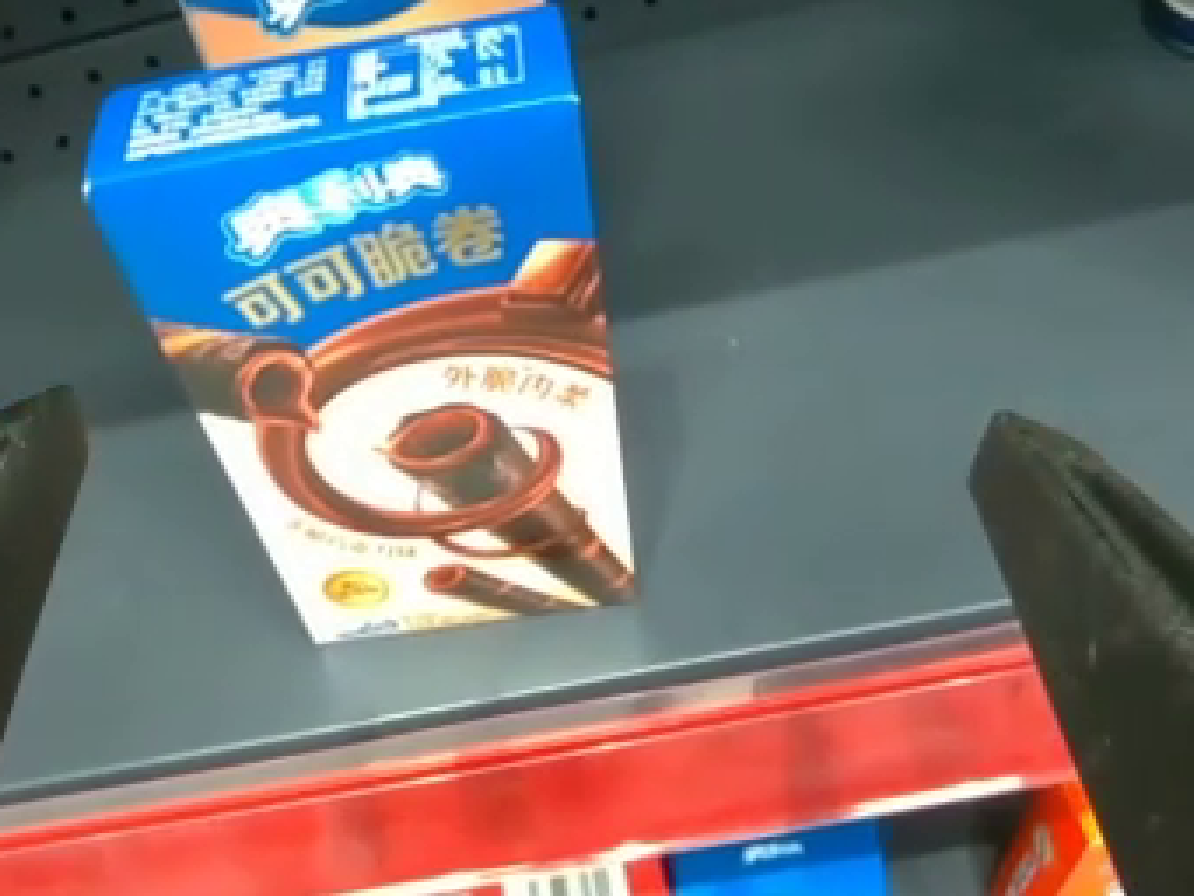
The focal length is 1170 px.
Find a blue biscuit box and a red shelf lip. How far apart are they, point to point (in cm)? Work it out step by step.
Blue biscuit box: at (341, 197), depth ≈ 19.9 cm
Red shelf lip: at (884, 733), depth ≈ 28.5 cm
Gap across the image ≈ 16.5 cm
Depth gap = 28.5 − 19.9 = 8.6 cm
Distance = √(gap across the image² + depth gap²) = √(16.5² + 8.6²) = 18.6 cm
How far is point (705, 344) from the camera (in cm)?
35.7
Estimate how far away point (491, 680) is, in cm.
29.6
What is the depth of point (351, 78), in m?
0.200
